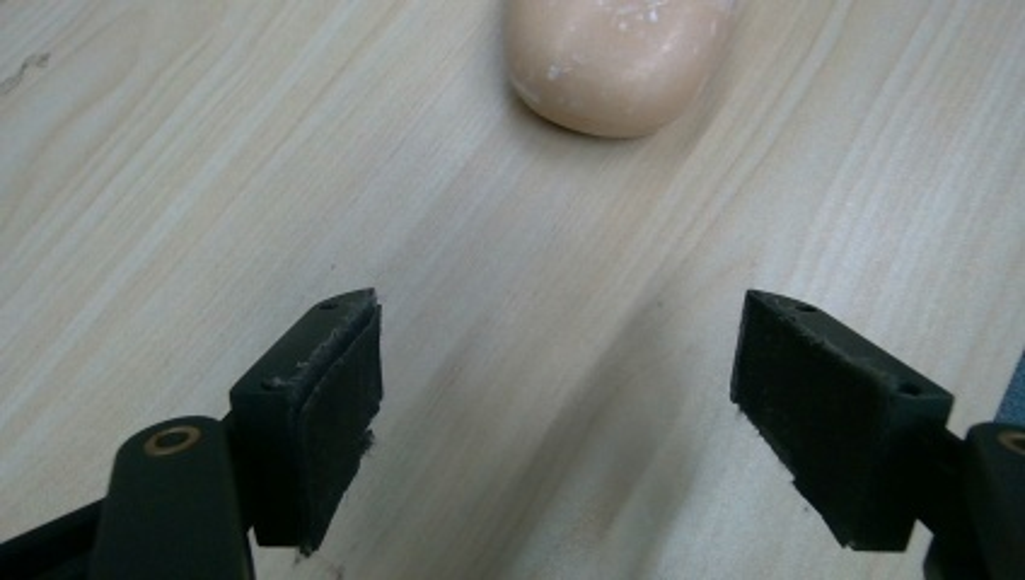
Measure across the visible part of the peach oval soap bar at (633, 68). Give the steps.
Physical size ≈ 5.1 cm
Edges: (508, 68), (714, 68)
Size in pixels = 714 - 508 = 206 px
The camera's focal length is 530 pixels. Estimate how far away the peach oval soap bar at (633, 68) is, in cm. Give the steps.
Distance from the camera = focal length * physical size / size in pixels = 530 * 5.1 / 206 = 13.1 cm
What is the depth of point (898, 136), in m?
0.14
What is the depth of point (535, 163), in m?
0.14
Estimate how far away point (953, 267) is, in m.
0.14
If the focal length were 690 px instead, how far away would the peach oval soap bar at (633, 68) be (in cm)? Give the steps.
Distance from the camera = focal length * physical size / size in pixels = 690 * 5.1 / 206 = 17.1 cm
